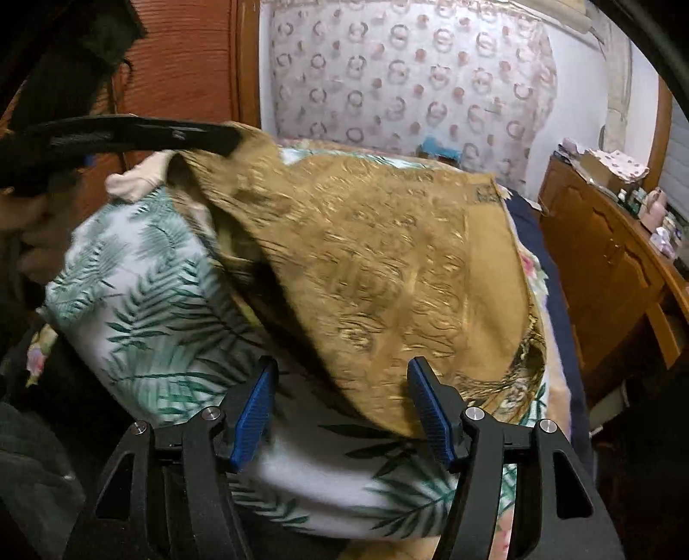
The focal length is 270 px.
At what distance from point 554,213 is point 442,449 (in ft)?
6.69

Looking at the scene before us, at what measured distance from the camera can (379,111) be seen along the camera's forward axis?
5.510 feet

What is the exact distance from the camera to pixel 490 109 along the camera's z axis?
1.36m

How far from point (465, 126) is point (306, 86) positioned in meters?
1.28

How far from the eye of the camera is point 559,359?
46.8 centimetres

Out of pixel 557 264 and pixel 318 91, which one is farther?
pixel 318 91

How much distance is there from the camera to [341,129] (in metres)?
1.86

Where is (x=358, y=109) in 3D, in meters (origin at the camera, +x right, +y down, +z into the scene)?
(0.109, -1.449, 1.708)

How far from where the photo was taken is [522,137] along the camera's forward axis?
4.532ft

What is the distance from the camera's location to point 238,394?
0.08 meters

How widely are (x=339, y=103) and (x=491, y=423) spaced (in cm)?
226.8

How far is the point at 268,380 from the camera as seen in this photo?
96mm

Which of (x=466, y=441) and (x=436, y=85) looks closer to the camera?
(x=466, y=441)

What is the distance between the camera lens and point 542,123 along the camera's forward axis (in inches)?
49.05

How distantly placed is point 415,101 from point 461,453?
2149mm

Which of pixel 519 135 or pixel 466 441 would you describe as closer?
pixel 466 441

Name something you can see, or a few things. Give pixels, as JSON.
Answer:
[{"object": "garment", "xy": [388, 259]}]

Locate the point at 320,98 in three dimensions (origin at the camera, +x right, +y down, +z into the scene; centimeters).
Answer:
(-18.6, -158.5, 171.5)
